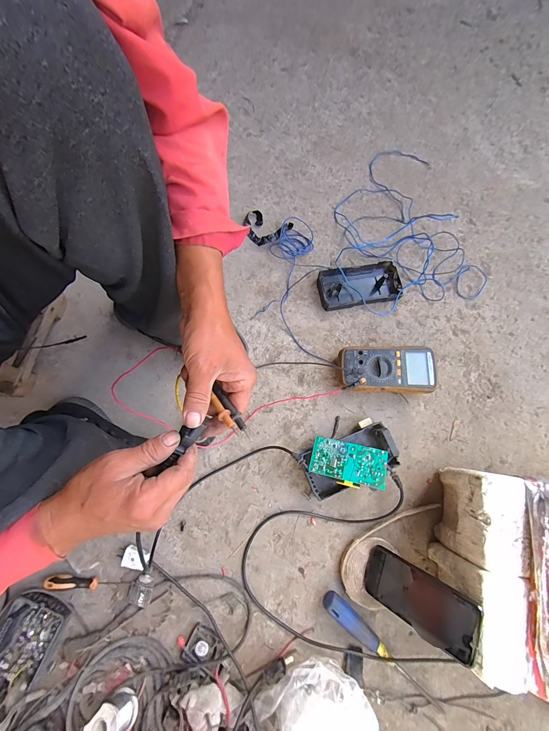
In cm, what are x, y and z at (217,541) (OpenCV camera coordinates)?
(-10.6, 32.7, 54.6)

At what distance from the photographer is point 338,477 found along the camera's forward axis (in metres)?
0.512

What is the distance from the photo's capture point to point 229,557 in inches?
21.29

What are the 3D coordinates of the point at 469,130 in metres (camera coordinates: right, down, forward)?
(0.534, -0.644, 0.803)

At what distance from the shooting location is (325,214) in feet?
2.284

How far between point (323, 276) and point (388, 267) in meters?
0.149

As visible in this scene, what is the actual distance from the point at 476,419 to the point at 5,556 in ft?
2.357

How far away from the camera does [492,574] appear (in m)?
0.406

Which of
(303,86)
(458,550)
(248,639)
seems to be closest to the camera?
(458,550)

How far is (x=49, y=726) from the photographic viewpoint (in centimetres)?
46.8

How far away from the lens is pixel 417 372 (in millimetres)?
561

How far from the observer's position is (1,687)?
0.479 m

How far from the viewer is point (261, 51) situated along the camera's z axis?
85.9 centimetres

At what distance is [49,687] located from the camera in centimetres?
48.4

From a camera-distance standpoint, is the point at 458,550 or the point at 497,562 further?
the point at 458,550

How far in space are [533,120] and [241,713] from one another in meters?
1.493

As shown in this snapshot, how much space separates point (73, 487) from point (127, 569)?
375mm

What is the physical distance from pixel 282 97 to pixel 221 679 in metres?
1.295

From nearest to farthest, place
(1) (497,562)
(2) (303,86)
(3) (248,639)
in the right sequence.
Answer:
(1) (497,562)
(3) (248,639)
(2) (303,86)

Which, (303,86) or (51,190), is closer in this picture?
(51,190)

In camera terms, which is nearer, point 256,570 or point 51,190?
point 51,190

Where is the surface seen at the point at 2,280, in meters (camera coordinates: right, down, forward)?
(-0.282, -0.089, 0.305)

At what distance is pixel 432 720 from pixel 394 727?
6.3cm
